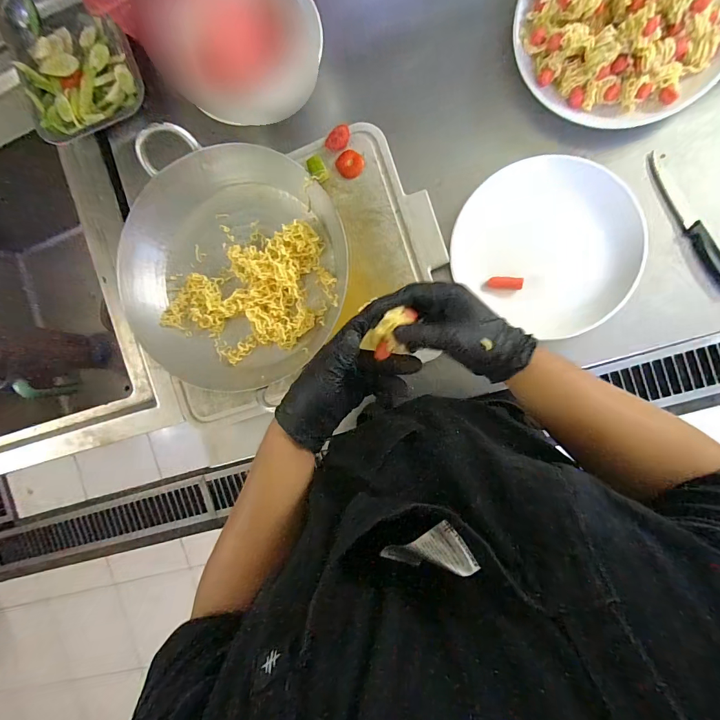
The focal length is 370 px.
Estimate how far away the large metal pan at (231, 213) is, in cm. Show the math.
Edge pixels: (231, 142), (231, 392)
Physical size: about 35.9 cm
Size in the image = 392 - 142 = 250 px
Distance from the camera = focal length * physical size / size in the image = 370 * 35.9 / 250 = 53.1 cm
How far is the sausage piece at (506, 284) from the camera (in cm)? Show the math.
Edge pixels: (484, 282), (523, 284)
Physical size: about 5.2 cm
Size in the image = sqrt((523 - 484)^2 + (284 - 282)^2) = 39 px
Distance from the camera = focal length * physical size / size in the image = 370 * 5.2 / 39 = 49.3 cm
